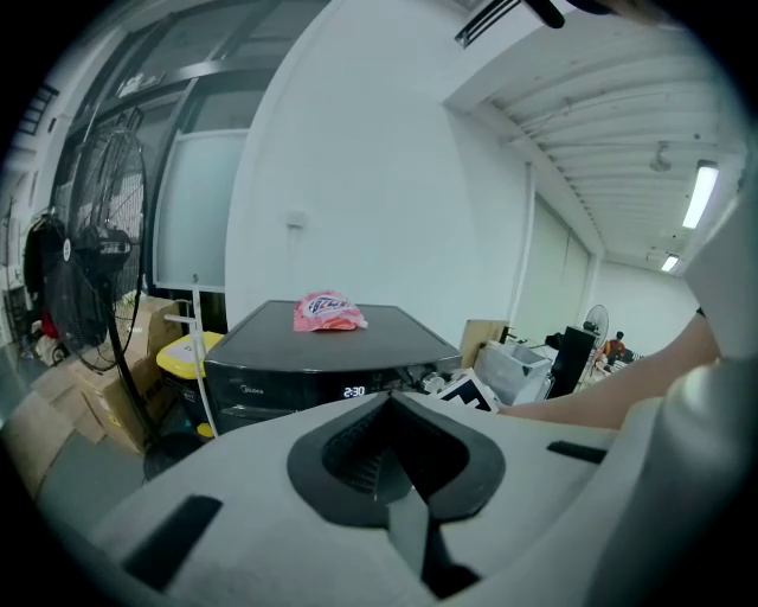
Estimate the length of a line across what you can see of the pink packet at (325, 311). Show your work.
Physical size: about 21.9 cm
Edges: (293, 312), (358, 310)
Apparent size = sqrt((358 - 293)^2 + (312 - 310)^2) = 65 px
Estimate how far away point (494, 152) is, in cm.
117.5
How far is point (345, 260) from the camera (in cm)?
104.2
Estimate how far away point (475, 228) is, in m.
1.288
